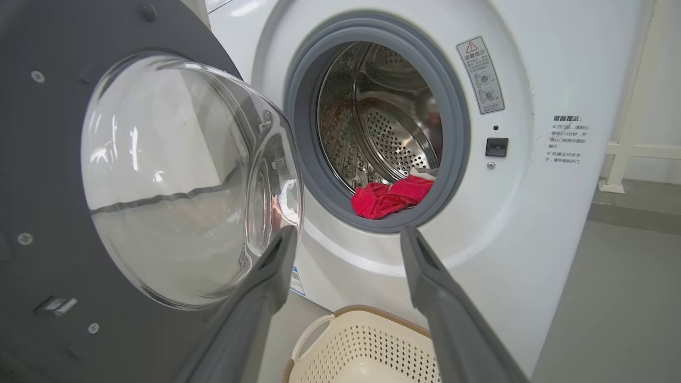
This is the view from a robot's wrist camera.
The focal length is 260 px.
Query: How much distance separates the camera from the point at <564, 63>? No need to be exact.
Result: 23 cm.
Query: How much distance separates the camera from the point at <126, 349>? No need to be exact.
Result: 21 cm.
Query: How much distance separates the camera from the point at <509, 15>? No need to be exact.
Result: 24 cm.
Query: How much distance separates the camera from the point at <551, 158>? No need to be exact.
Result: 27 cm.
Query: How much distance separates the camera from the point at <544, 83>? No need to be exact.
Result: 24 cm.
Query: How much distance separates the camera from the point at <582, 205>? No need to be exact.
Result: 27 cm.
